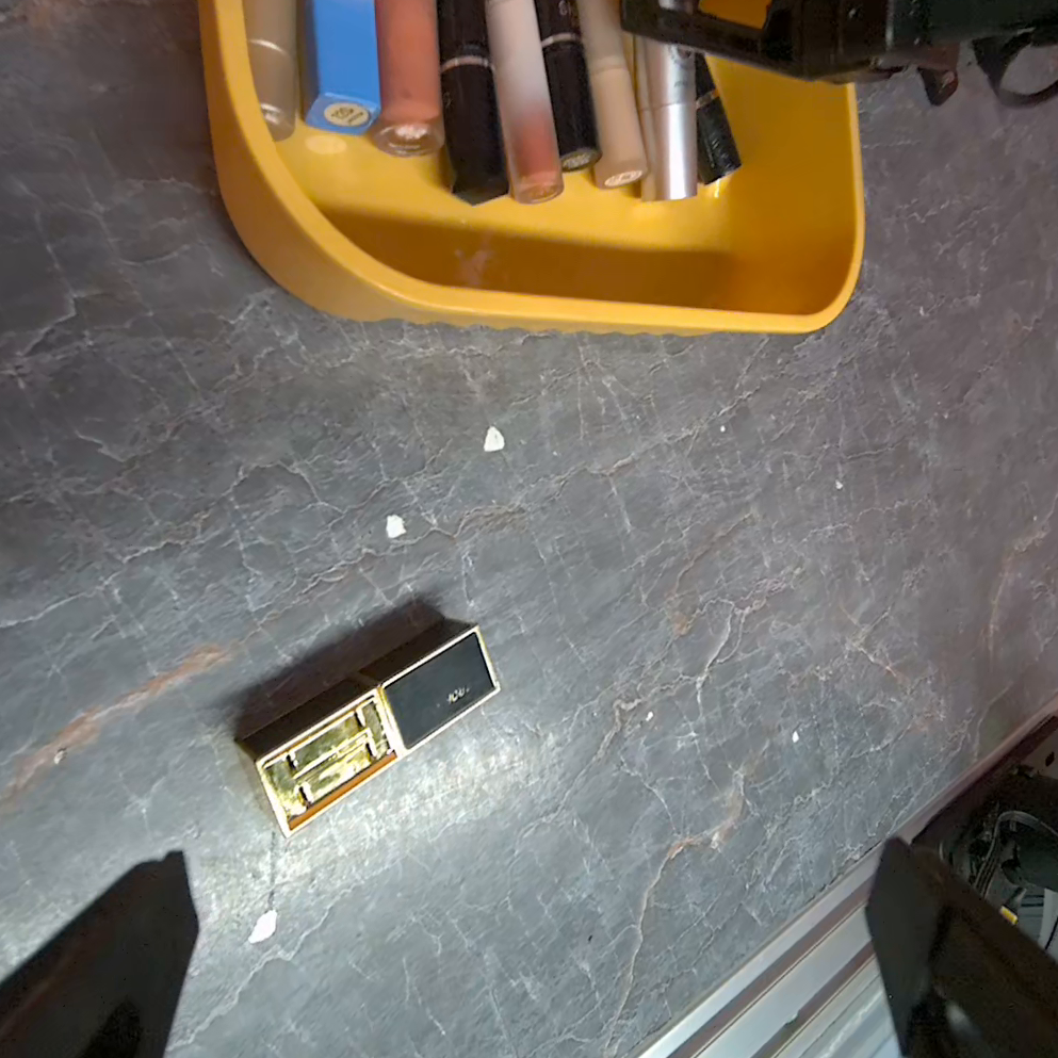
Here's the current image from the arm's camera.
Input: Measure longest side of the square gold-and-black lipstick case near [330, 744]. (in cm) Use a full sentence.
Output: Physically, the square gold-and-black lipstick case near [330, 744] is about 7.3 centimeters in length.
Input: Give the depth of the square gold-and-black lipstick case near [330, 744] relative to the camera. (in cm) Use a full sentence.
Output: The square gold-and-black lipstick case near [330, 744] lies at roughly 20.4 centimeters from the camera.
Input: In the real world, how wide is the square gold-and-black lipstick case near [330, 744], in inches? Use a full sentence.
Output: To fit around the square gold-and-black lipstick case near [330, 744], the fingers should spread 1.0 inches.
